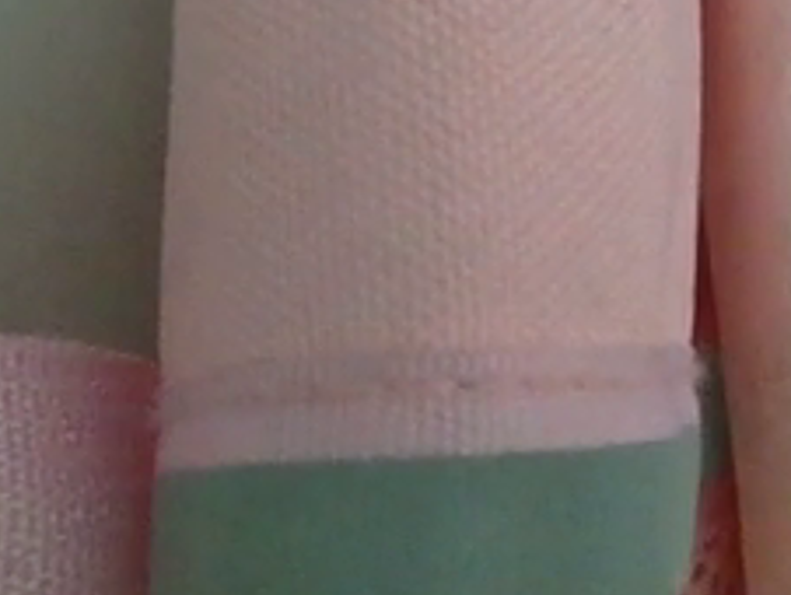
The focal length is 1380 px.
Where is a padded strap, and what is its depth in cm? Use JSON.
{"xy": [428, 61], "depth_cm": 7.5}
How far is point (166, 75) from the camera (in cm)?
11.7
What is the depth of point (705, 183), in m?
0.105
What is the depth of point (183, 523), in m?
0.077
